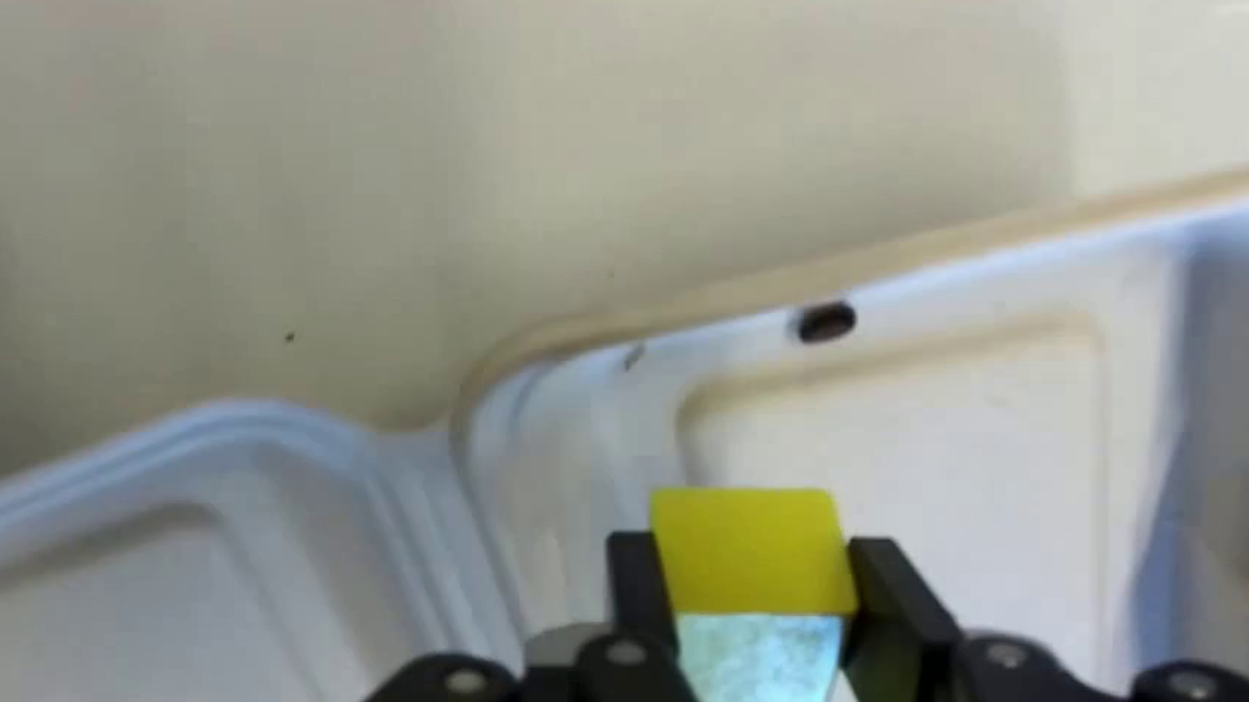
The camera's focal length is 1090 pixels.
Q1. How wide is the yellow block at x=751, y=540 from the gripper's point of view (inches)? Roughly is fine.
A1. 1 inch

Q2. Checking: how far is the yellow block at x=751, y=540 from my camera right now (inches)? Roughly is fine.
A2. 7 inches

